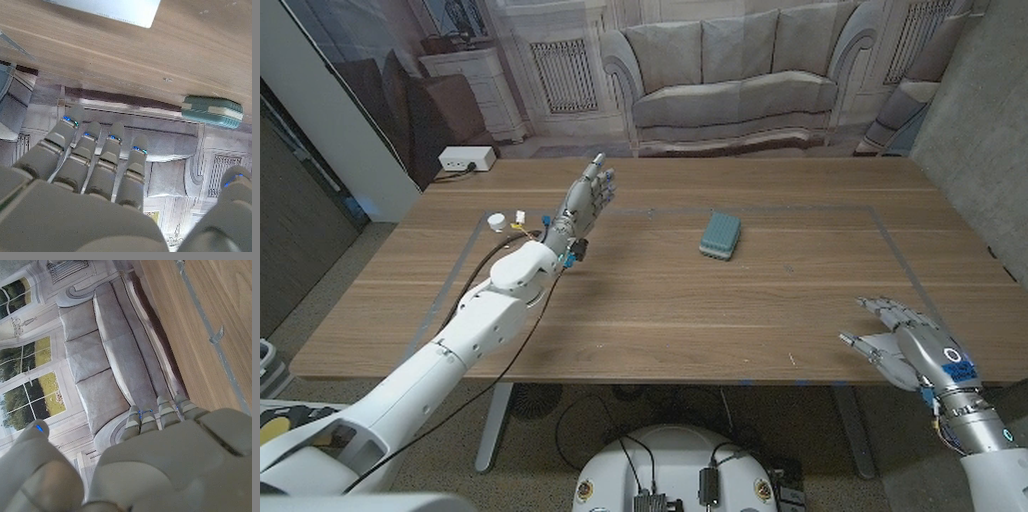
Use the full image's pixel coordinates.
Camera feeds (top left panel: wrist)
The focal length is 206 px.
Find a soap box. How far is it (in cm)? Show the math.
Position in the image: (212, 110)
Opposite edges: (183, 104), (243, 116)
Apparent size = √((243 - 183)² + (116 - 104)²) = 61 px
True size ≈ 13.0 cm
Depth = focal length × true size / apparent size = 206 × 13.0 / 61 = 43.9 cm
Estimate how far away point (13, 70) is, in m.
0.69
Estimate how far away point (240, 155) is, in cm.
98.9
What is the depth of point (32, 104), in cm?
74.3
